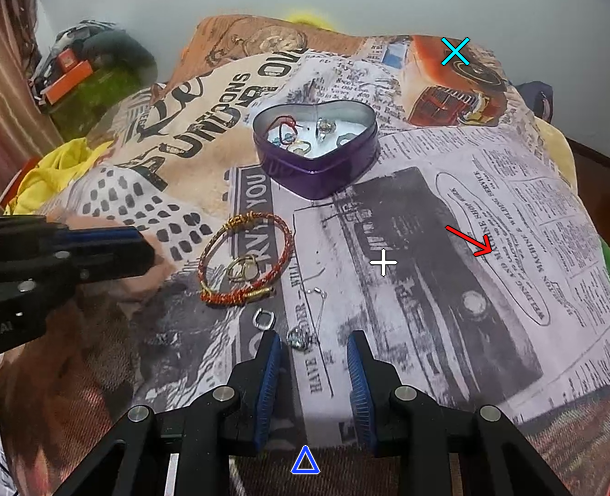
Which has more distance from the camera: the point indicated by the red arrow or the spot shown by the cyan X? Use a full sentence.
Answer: Between the point indicated by the red arrow and the spot shown by the cyan X, the one that lies farther from the camera is the spot shown by the cyan X.
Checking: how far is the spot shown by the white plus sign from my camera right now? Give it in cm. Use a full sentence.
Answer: The spot shown by the white plus sign has a depth from the camera of 14.6 centimeters.
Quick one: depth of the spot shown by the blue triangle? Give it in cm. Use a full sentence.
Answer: In this image, the depth of the spot shown by the blue triangle is roughly 8.5 centimeters.
